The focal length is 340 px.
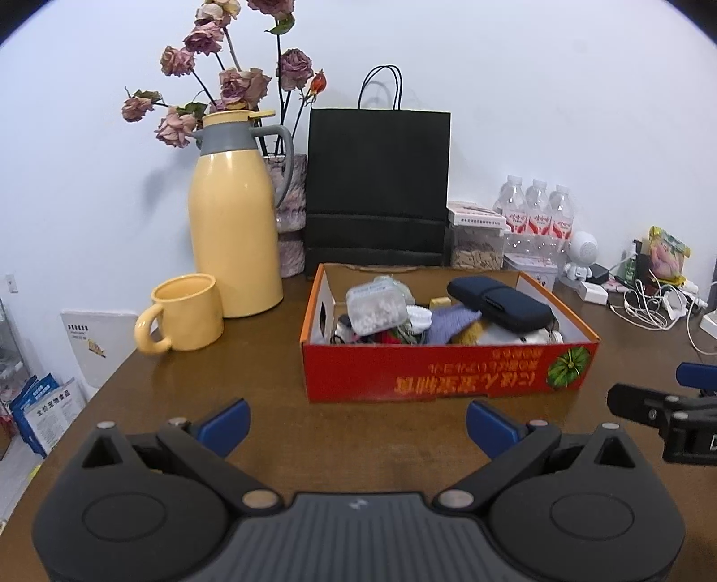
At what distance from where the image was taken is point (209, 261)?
443 millimetres

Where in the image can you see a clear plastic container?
(375,307)

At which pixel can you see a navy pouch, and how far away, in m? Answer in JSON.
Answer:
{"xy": [500, 302], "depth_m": 0.334}

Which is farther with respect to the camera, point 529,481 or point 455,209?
point 455,209

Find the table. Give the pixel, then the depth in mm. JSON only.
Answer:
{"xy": [278, 403], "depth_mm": 327}

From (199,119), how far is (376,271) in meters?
0.412

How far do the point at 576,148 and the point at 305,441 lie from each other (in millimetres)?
803

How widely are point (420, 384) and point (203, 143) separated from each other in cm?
43.9

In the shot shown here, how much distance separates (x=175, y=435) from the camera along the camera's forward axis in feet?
0.267

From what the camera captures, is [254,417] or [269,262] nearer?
[254,417]

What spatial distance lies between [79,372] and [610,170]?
6.045ft

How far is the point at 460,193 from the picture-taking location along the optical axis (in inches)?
25.50

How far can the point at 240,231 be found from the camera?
436 millimetres

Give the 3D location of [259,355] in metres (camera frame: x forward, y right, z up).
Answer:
(0.402, -0.125, -0.040)

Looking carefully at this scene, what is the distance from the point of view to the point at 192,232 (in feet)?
1.437

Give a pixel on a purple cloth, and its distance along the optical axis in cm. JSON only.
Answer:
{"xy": [451, 320], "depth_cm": 37.9}

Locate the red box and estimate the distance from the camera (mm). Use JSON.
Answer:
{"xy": [448, 376], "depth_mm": 312}

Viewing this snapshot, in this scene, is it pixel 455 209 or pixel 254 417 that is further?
pixel 455 209

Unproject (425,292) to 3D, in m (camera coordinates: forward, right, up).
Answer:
(0.513, 0.103, 0.049)

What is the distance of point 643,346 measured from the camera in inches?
16.69

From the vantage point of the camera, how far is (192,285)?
0.442m

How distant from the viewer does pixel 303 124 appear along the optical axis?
1.932 feet
